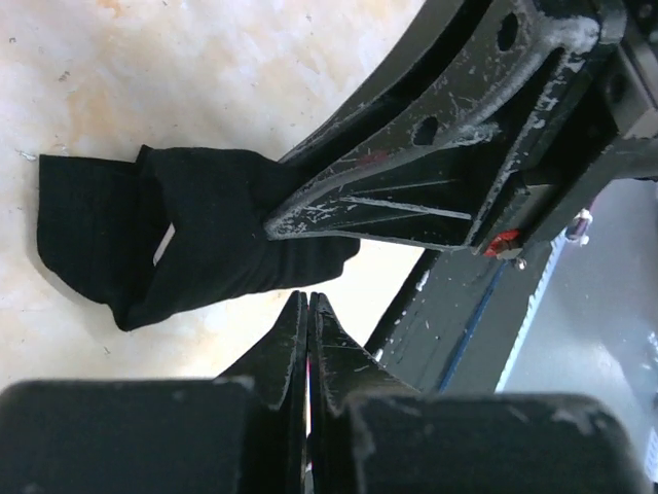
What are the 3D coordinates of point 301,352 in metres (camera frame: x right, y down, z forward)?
(-0.006, 0.023, 0.096)

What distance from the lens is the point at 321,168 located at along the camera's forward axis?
0.166 meters

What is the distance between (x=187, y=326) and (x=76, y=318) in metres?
0.044

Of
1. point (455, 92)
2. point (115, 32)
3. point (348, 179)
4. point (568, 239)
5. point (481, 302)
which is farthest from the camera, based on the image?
point (568, 239)

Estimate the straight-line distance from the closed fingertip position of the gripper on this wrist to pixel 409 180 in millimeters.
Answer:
57

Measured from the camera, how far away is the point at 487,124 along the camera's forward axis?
4.77 inches

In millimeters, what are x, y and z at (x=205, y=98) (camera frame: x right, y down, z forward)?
(-56, -66, 196)

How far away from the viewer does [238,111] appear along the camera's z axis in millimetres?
207

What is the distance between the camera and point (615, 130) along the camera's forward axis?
0.108m

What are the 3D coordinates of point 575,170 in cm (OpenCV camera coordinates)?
(6.7, -2.1, 12.4)

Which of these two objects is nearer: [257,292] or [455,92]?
[455,92]

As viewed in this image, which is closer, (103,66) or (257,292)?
(103,66)

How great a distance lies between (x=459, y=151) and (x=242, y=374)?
103 millimetres

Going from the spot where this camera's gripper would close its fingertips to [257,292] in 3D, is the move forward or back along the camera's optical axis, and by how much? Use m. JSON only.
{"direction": "forward", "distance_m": 0.052}

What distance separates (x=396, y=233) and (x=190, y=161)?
0.082 m

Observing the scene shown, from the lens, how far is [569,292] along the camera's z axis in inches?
17.36

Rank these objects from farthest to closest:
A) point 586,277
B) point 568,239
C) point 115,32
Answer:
1. point 586,277
2. point 568,239
3. point 115,32

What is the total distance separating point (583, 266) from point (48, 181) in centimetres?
48.2

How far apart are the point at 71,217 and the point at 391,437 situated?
15.5 cm

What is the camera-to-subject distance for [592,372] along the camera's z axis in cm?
47.5

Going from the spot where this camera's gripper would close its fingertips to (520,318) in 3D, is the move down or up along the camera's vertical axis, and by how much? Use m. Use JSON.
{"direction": "down", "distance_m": 0.039}

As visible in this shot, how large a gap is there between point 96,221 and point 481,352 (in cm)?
27.7

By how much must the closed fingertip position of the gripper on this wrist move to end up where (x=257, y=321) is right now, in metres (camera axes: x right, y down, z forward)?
(-0.027, 0.016, 0.062)

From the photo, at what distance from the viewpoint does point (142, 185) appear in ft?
0.535

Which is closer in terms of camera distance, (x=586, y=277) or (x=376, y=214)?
(x=376, y=214)

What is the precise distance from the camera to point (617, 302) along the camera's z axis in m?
0.534

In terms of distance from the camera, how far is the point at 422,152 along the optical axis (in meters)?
0.130
